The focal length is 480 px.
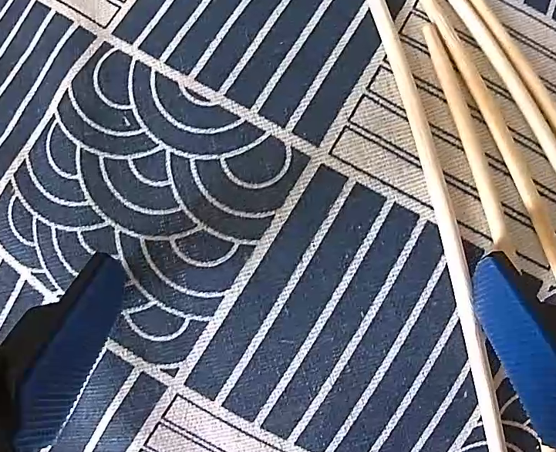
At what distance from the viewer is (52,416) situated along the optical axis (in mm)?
79

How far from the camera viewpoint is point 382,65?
0.414ft

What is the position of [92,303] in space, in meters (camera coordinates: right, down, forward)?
(-0.041, 0.019, 0.100)

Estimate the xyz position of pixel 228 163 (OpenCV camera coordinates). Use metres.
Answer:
(-0.013, -0.017, 0.126)

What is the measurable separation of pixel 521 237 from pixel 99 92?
0.420 feet

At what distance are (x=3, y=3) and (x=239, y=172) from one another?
0.105 m

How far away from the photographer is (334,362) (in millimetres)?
122

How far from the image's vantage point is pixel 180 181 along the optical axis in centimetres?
12.7

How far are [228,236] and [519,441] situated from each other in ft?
0.341

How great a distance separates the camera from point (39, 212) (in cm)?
12.7

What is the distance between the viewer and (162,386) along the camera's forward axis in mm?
123

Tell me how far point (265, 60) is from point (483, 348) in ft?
0.330

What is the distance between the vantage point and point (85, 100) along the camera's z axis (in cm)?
12.9

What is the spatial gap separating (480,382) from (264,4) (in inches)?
4.94

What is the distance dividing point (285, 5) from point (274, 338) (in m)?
0.094

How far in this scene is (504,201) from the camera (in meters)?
0.122

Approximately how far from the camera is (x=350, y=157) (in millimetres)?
125

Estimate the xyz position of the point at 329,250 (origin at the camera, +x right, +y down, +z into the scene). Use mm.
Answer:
(13, 6, 124)
